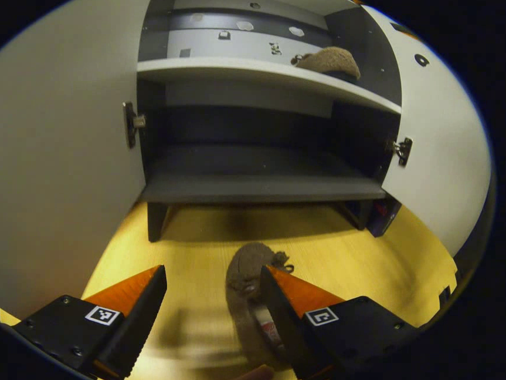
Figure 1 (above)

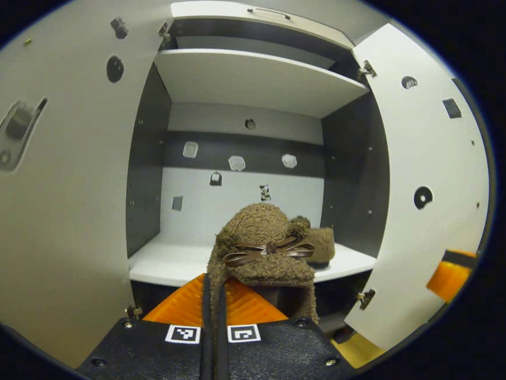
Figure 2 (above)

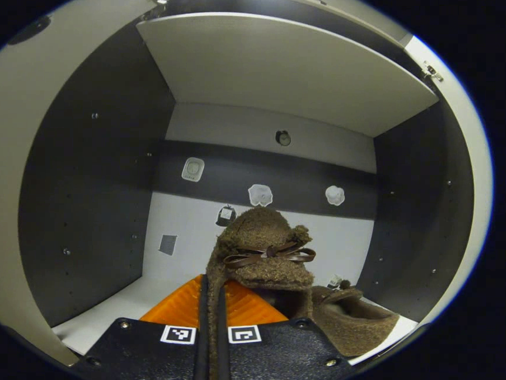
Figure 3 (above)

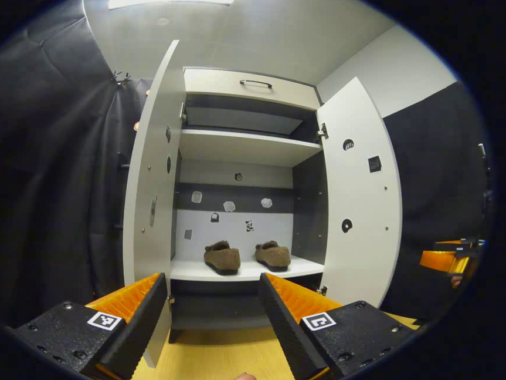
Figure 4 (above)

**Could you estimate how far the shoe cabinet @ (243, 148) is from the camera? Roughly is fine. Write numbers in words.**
Sixty-four centimetres

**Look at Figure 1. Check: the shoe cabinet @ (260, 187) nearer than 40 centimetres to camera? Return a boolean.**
True

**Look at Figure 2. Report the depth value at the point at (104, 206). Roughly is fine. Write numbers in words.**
Fifteen centimetres

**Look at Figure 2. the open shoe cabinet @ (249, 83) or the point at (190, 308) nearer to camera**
The point at (190, 308)

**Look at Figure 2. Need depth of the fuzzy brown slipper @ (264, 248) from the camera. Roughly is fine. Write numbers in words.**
Fourteen centimetres

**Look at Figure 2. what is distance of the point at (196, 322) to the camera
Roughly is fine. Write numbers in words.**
Seven centimetres

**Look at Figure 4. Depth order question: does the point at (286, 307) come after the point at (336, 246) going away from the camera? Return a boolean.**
False

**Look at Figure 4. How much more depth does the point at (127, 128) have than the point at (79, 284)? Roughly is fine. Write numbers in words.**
Thirty centimetres

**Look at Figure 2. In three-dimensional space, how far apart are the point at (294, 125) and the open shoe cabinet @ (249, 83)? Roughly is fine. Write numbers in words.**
Twenty-three centimetres

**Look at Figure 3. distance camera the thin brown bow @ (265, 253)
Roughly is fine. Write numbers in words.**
Fourteen centimetres

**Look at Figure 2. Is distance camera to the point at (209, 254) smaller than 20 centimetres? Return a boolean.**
False

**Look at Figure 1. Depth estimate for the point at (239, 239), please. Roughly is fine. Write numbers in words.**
Thirty-four centimetres

